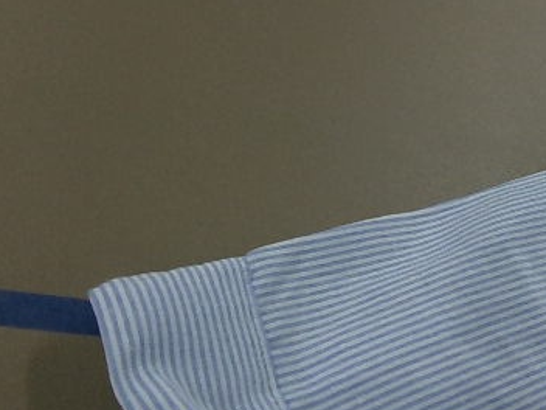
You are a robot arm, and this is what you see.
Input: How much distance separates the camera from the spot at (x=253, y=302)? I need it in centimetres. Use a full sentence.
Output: Looking through the camera, the spot at (x=253, y=302) is about 20.2 centimetres away.
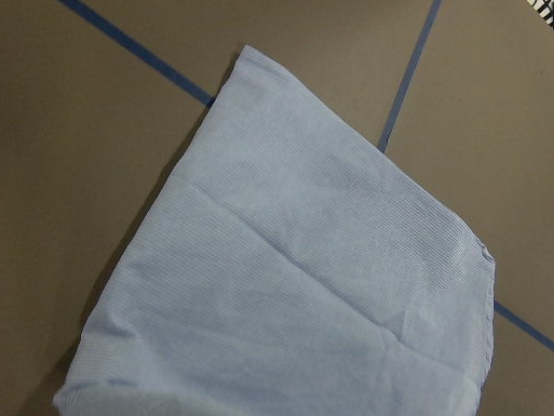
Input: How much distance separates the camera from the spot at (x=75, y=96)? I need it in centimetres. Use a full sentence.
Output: Looking through the camera, the spot at (x=75, y=96) is about 36.1 centimetres away.
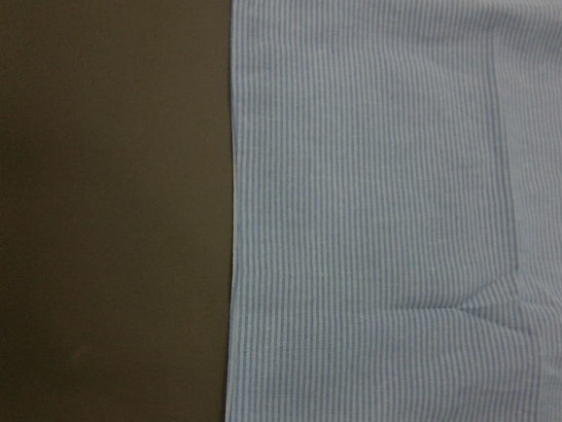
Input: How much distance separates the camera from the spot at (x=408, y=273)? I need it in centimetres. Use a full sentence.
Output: Looking through the camera, the spot at (x=408, y=273) is about 19.2 centimetres away.
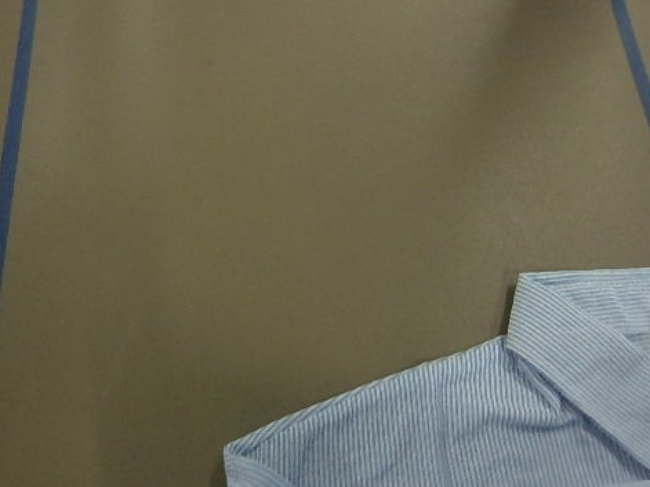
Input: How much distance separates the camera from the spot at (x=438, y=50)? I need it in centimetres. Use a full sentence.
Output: Looking through the camera, the spot at (x=438, y=50) is about 42.1 centimetres away.
